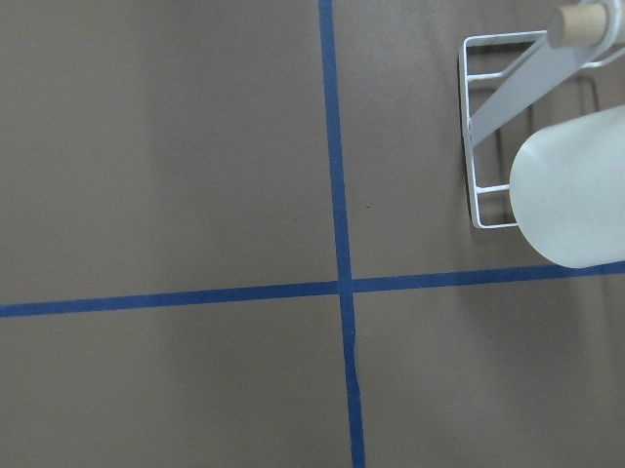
What's the depth to point (156, 308)?
1: 15.5 cm
2: 33.9 cm
3: 74.0 cm

2

What's the distance from my viewpoint to point (482, 65)?
1: 54.1 cm
2: 31.8 cm
3: 92.0 cm
4: 18.7 cm

2

From this vantage point, how far off is point (271, 302)?
1: 9.5 cm
2: 33.1 cm
3: 17.7 cm

2

Can you tell how far point (303, 158) is from the camera?
1: 33.0 cm
2: 15.5 cm
3: 22.6 cm

1

Based on this photo, what's the distance between point (151, 317) and point (303, 158)?
1: 16.4 cm
2: 4.1 cm
3: 8.2 cm
4: 2.1 cm

1

what is distance of point (16, 320) to the camera
1: 34.9 cm
2: 68.0 cm

1

Camera-to-point (385, 416) range?
1: 32.3 cm
2: 67.4 cm

1

